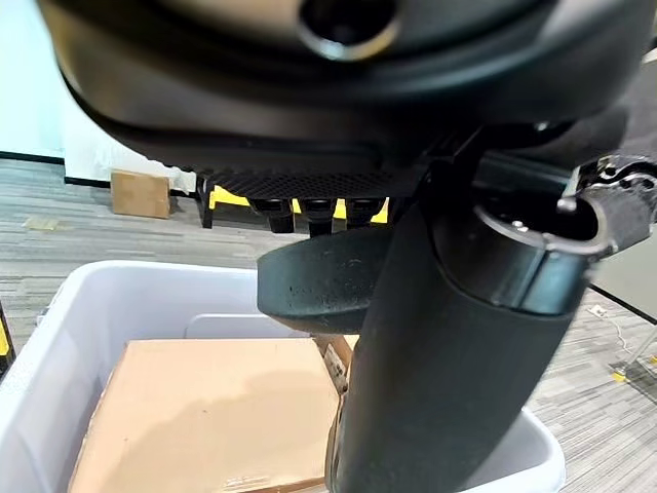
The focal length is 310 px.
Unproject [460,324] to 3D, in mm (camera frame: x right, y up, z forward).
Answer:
(25, -13, 66)

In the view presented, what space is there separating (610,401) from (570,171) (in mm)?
1709

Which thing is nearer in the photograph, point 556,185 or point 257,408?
point 556,185

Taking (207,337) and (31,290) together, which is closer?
(207,337)

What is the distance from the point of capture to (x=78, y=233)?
120.5 centimetres

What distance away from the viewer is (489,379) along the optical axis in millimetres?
70

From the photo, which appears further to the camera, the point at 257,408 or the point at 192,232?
the point at 192,232

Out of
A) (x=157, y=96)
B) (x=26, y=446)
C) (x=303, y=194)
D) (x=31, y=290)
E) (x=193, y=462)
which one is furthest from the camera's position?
(x=31, y=290)

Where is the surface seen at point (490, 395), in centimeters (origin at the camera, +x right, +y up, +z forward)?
(3.5, -3.1, 7.3)

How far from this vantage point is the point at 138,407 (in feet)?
1.156

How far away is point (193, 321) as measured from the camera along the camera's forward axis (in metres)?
0.519

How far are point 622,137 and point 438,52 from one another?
0.138 ft

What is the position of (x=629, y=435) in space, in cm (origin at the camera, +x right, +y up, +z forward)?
(105.1, -61.5, 110.6)

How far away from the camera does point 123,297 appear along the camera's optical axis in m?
0.463

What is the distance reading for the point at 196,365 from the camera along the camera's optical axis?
0.427m

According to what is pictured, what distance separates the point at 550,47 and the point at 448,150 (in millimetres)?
22

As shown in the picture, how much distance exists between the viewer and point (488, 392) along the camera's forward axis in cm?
7.3

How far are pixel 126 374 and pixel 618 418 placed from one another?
160.9 cm

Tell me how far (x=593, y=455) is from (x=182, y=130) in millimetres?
1392

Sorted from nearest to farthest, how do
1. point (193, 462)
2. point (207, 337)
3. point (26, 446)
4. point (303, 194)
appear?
point (303, 194), point (26, 446), point (193, 462), point (207, 337)

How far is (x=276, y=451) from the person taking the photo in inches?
13.82

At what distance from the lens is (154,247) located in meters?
1.282

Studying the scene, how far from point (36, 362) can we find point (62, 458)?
0.338 feet
